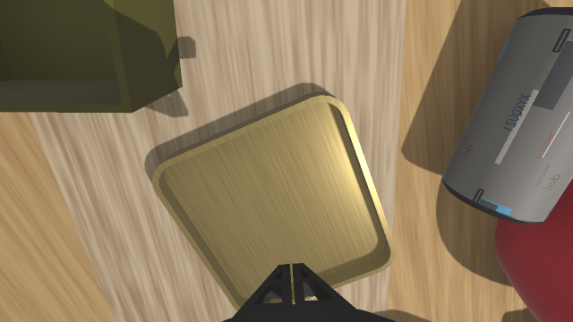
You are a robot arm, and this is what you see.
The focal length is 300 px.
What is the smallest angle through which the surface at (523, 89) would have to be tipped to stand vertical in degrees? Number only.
26

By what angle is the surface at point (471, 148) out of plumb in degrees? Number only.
4

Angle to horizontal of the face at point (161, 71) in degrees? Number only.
90

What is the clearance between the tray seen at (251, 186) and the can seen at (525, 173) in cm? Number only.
5

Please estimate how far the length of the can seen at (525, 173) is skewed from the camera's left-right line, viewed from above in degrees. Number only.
76

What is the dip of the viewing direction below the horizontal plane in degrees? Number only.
68

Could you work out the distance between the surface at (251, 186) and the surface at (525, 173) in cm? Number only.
18

